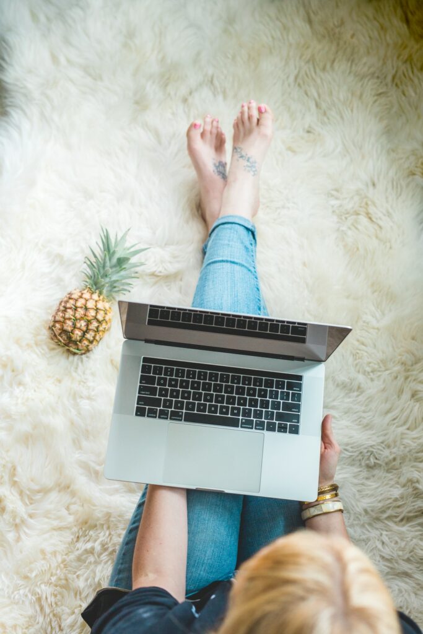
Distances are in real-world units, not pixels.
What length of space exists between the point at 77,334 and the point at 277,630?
2.52ft

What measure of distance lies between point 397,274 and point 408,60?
0.62 meters

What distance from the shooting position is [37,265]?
116cm

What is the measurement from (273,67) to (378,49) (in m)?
0.30

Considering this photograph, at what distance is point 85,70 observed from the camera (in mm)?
1258

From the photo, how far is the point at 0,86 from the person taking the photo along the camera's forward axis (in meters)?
1.25

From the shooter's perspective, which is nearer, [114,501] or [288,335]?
[288,335]

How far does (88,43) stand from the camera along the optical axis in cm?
125

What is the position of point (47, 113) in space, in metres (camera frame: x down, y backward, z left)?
(-0.55, -1.24, 0.44)

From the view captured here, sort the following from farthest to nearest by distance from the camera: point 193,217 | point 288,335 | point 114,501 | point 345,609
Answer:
point 193,217 > point 114,501 > point 288,335 > point 345,609

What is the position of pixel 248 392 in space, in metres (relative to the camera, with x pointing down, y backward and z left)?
(0.14, -0.86, -0.07)

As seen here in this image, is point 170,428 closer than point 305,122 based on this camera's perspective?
Yes

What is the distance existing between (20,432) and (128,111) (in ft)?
2.88

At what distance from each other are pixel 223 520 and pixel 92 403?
43 centimetres

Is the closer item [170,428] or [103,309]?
[170,428]

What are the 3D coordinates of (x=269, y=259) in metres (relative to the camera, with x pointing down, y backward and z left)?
(-0.15, -1.21, -0.15)

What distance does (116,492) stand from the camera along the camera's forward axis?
1052 millimetres

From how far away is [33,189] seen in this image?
1.20m

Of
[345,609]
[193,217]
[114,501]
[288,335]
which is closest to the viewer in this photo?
[345,609]

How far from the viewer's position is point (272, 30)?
1289mm

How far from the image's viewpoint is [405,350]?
1144mm

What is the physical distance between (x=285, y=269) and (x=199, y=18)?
29.3 inches

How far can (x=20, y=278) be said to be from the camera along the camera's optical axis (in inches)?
45.2
